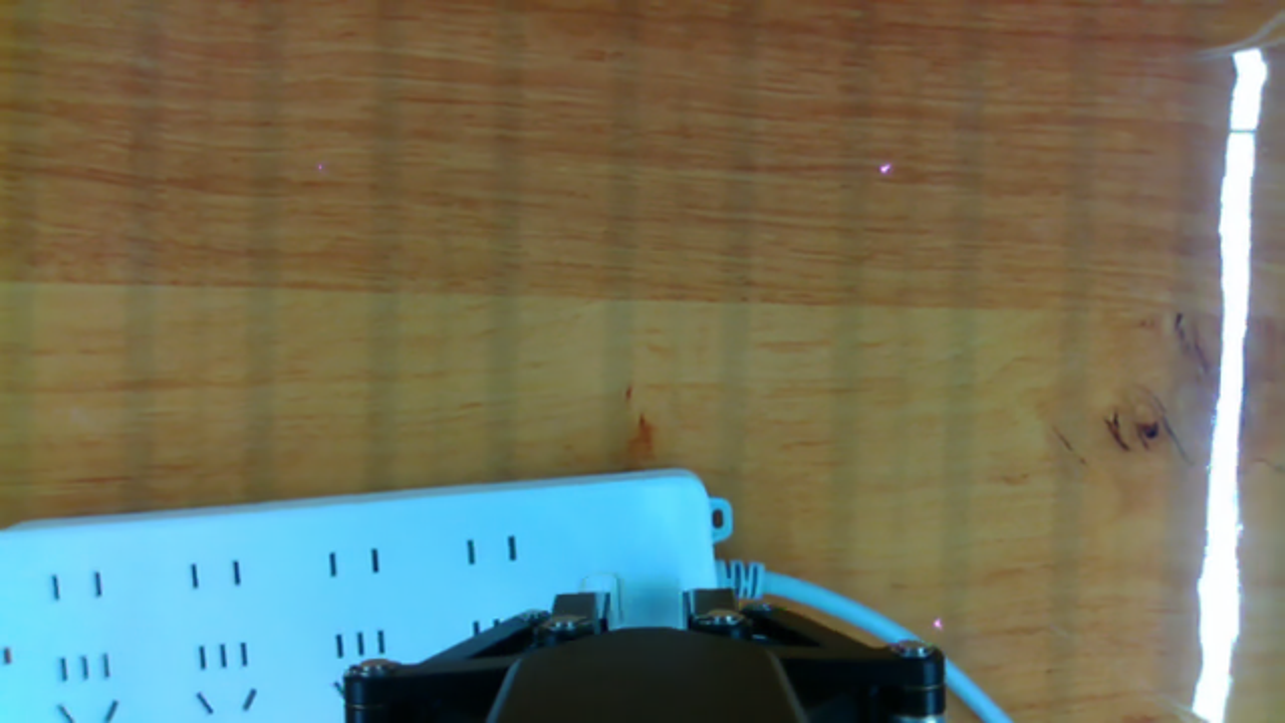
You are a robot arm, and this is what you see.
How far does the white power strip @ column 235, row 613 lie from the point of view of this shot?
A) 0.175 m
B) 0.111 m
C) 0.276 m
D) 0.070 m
C) 0.276 m

